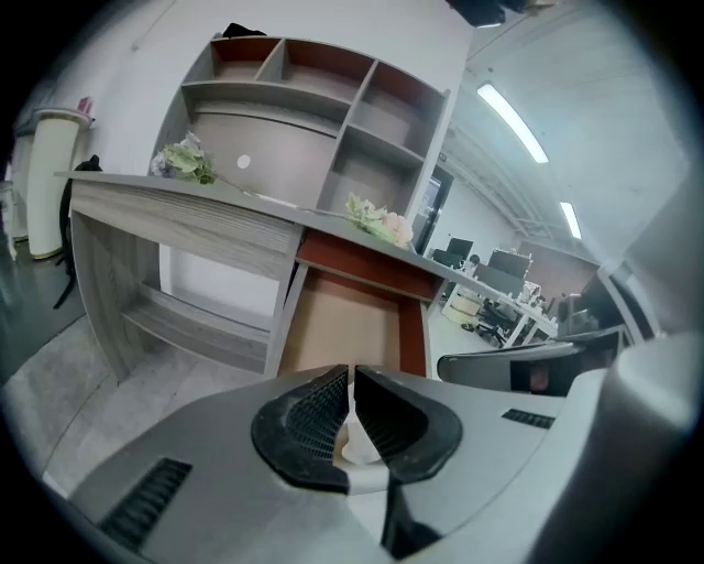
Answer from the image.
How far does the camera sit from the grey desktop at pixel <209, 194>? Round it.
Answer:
11 centimetres.
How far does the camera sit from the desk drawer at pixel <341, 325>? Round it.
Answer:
24 centimetres.
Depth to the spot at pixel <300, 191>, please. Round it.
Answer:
52 centimetres.
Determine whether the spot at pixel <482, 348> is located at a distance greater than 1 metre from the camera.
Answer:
Yes.
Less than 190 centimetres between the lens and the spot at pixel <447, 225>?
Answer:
No.
